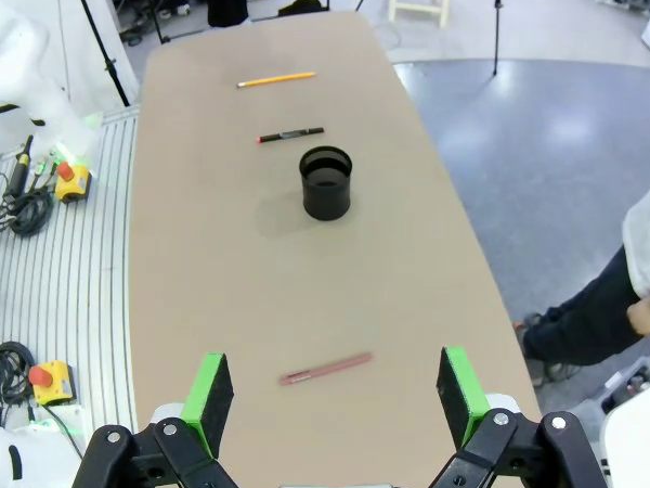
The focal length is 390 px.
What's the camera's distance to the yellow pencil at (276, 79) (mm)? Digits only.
837
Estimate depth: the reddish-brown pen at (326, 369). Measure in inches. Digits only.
21.5
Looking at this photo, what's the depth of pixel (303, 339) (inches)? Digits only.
22.5
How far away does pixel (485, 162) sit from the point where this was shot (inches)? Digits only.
76.3
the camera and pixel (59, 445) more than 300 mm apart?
Yep
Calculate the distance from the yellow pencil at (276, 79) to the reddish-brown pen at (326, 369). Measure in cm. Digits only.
63.3
